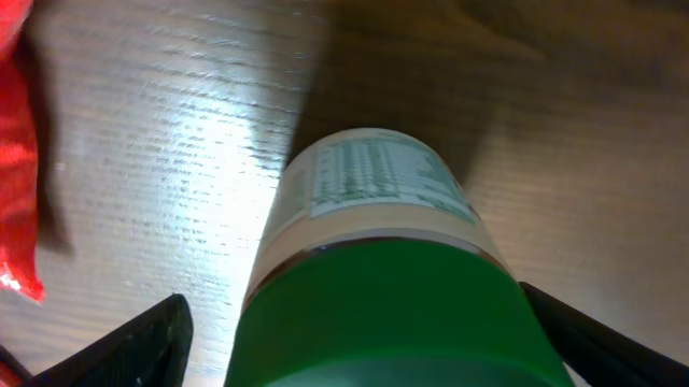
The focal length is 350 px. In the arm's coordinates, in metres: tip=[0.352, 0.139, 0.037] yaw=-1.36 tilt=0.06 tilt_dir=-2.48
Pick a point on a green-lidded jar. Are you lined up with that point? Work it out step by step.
Green-lidded jar: at (385, 304)
Spot straight below the gripper: (338, 222)
Gap right in the image ~ 0.006 m
Gap up in the image ~ 0.032 m, ignoring height (the point only appears below the landing spot because of the viewpoint)
Image right, in the arm's axes = (cos(yaw), sin(yaw)) = (cos(-1.36), sin(-1.36)) = (0.209, -0.978)
Image up, in the arm's axes = (-sin(yaw), cos(yaw)) = (0.978, 0.209)
Move = gap right * image right + gap up * image up = 0.006 * (0.209, -0.978) + 0.032 * (0.978, 0.209) = (0.033, 0.001) m
New position = tip + move = (0.352, 0.139) + (0.033, 0.001) = (0.385, 0.140) m
Distance to move = sqrt(0.033**2 + 0.001**2) = 0.033 m
Lined up (within 0.02 m)? 0.033 >= 0.02, so no
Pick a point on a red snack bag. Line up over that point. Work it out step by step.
Red snack bag: at (17, 133)
Spot straight below the gripper: (338, 222)
Gap right in the image ~ -0.097 m
Gap up in the image ~ 0.042 m
Image right, in the arm's axes = (cos(yaw), sin(yaw)) = (cos(-1.36), sin(-1.36)) = (0.209, -0.978)
Image up, in the arm's axes = (-sin(yaw), cos(yaw)) = (0.978, 0.209)
Move = gap right * image right + gap up * image up = -0.097 * (0.209, -0.978) + 0.042 * (0.978, 0.209) = (0.021, 0.104) m
New position = tip + move = (0.352, 0.139) + (0.021, 0.104) = (0.373, 0.243) m
Distance to move = sqrt(0.021**2 + 0.104**2) = 0.106 m
Lined up before the move (within 0.02 m)? 0.106 >= 0.02, so no
